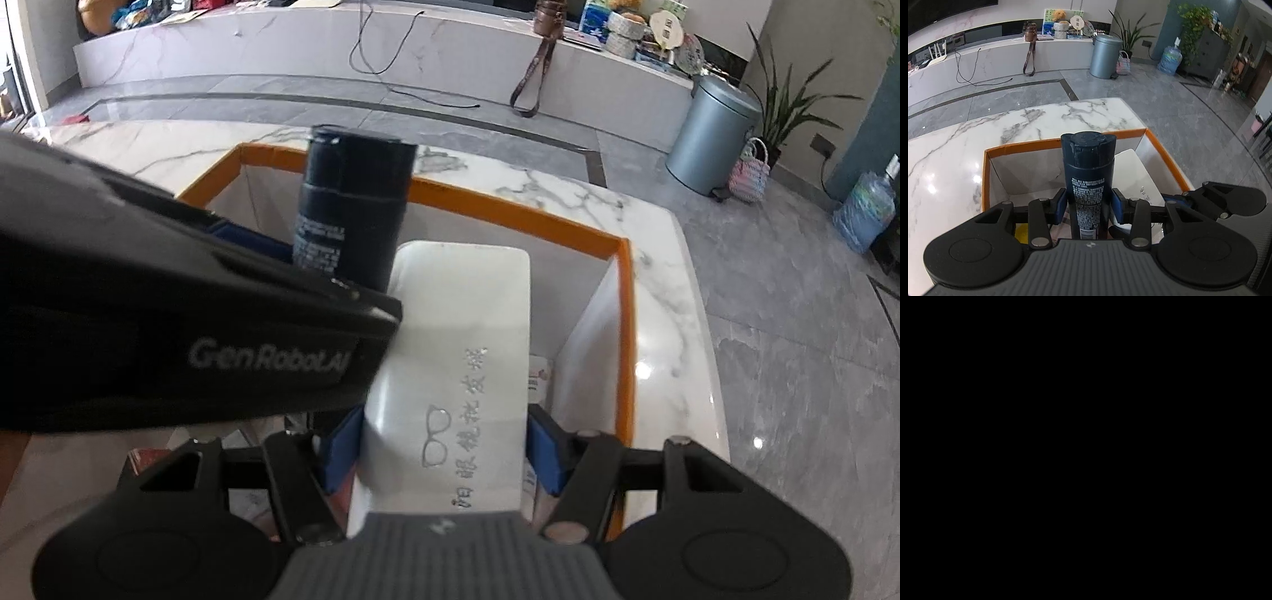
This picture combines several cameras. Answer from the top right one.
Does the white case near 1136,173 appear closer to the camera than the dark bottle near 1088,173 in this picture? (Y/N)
N.
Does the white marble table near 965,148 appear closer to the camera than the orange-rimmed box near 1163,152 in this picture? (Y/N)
N.
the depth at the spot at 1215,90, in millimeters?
2243 millimeters.
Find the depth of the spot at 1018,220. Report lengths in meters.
0.086 meters.
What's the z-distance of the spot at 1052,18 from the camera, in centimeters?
116.8 centimeters.
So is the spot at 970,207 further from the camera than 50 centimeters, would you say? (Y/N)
N.
